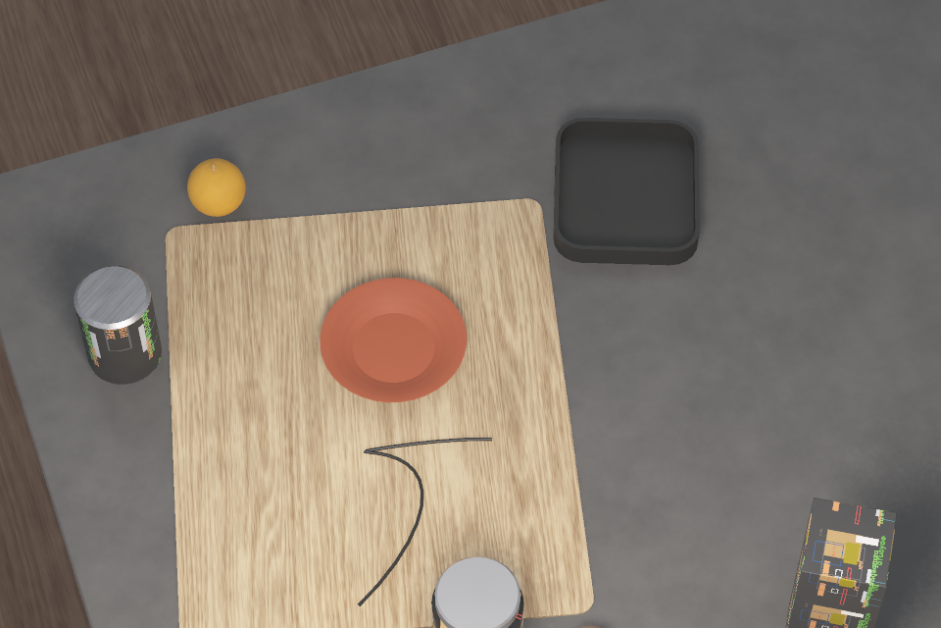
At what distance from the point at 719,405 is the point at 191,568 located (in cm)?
54.1

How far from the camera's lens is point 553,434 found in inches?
98.58

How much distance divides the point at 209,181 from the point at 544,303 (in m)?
0.363

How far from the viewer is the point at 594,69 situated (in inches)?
108.30

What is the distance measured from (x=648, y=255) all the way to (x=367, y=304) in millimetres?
291

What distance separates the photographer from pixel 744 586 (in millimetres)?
2417

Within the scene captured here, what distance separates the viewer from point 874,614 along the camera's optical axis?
2.227 meters

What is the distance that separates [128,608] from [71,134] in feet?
5.011

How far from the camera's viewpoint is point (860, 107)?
2722 mm

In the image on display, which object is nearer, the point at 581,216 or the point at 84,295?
the point at 84,295

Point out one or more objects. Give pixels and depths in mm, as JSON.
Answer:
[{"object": "box", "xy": [842, 566], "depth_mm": 2192}]

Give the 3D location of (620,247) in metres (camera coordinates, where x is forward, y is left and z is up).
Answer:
(2.596, -0.153, 0.067)

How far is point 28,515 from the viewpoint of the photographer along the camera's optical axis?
11.359ft

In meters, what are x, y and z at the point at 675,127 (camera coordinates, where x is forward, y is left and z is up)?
(2.684, -0.215, 0.196)

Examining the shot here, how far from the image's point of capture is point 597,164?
2679 mm

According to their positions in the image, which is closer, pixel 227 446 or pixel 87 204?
pixel 227 446

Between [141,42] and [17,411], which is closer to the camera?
[17,411]

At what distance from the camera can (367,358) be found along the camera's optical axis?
2.547 metres
